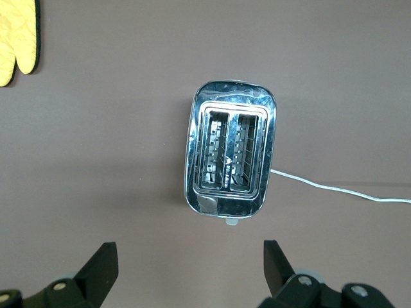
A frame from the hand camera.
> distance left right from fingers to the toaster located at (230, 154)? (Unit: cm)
Close to 5.6 centimeters right.
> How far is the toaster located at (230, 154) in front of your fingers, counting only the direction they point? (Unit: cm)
29.4 centimeters from the fingertips.
